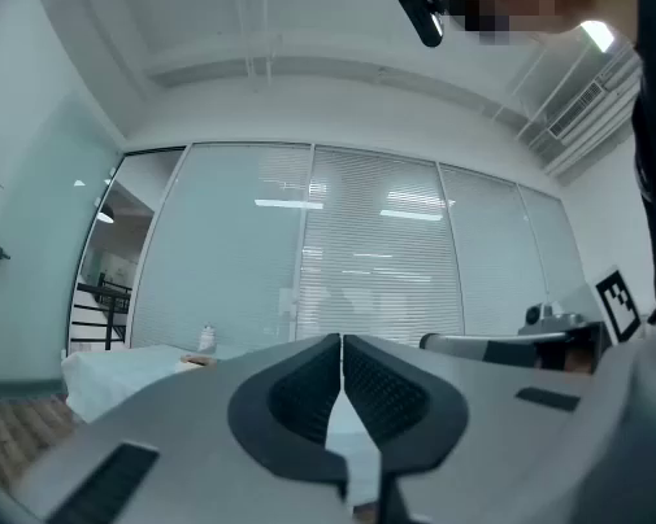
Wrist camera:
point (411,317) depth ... 1140 mm
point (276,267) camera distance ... 1181 mm
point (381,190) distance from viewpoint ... 1356 mm
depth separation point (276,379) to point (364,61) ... 1271 mm
